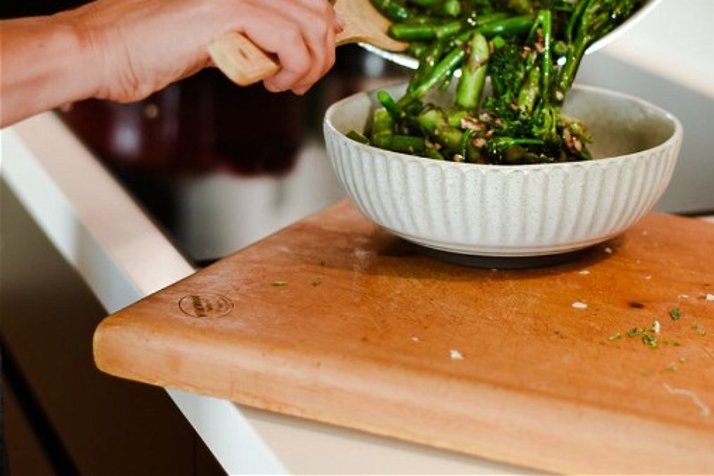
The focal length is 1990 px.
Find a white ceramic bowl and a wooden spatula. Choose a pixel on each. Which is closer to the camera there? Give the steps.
White ceramic bowl: pixel (518, 188), depth ≈ 100.0 cm
Wooden spatula: pixel (352, 33), depth ≈ 110.5 cm
Compare the depths: 100.0 < 110.5
Answer: white ceramic bowl
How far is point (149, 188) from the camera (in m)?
1.23
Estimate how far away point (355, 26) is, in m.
1.11
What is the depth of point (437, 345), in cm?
94.8
